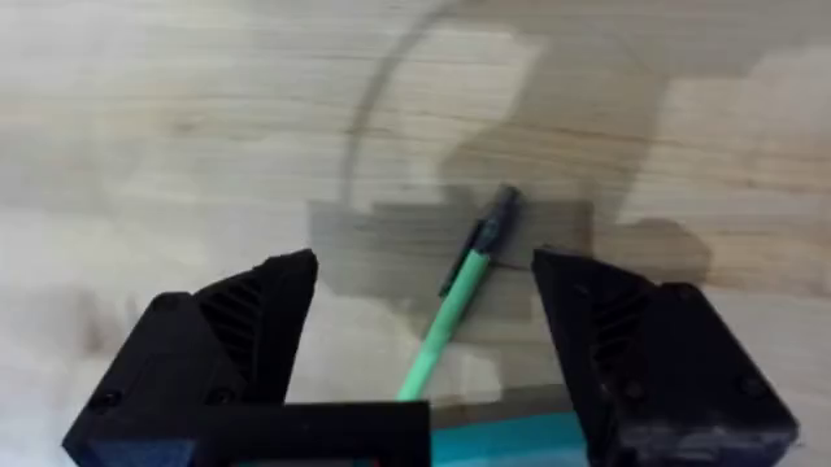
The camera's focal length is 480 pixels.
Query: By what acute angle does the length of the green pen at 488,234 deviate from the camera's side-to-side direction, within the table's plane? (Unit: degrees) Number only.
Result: 65
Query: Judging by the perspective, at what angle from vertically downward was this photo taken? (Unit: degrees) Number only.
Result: 20
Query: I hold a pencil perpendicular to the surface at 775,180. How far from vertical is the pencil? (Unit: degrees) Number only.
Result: 0
